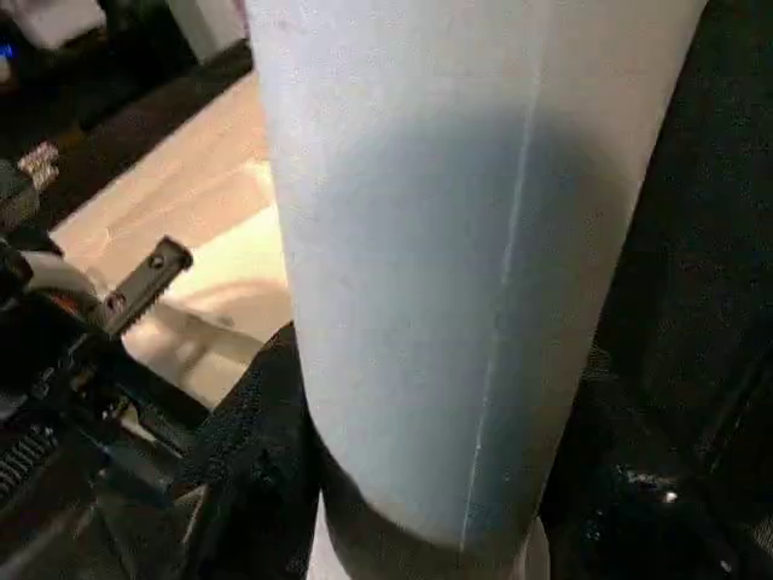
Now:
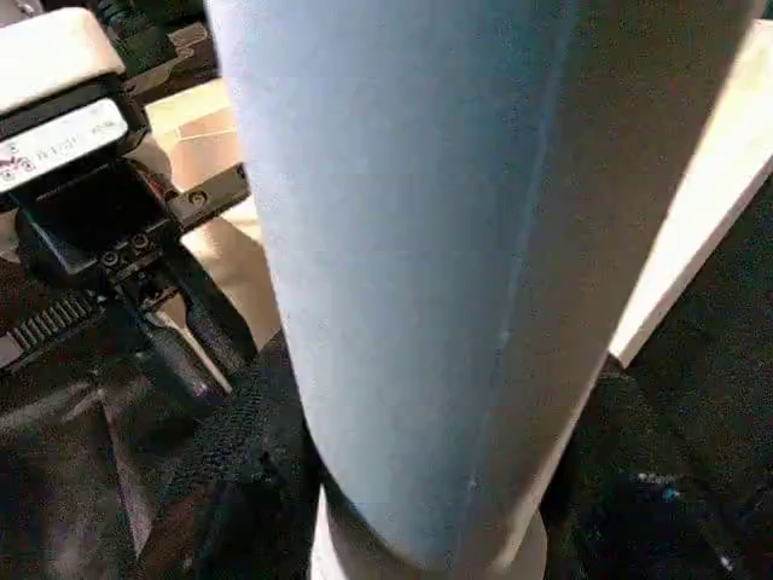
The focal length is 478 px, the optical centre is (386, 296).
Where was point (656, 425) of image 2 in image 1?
on the gripper
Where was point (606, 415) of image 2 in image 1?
on the gripper
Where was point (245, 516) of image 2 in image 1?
on the gripper
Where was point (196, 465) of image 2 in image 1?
on the gripper
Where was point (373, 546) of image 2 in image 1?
on the gripper
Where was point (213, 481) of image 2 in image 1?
on the gripper
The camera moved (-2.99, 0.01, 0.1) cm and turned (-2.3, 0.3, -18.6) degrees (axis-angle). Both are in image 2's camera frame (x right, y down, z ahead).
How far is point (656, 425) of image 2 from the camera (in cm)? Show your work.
In image 1: it moves with the camera, so can't triangulate
Estimated depth ~ 6.9 cm
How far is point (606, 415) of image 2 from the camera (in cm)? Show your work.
In image 1: it moves with the camera, so can't triangulate
Estimated depth ~ 7.2 cm
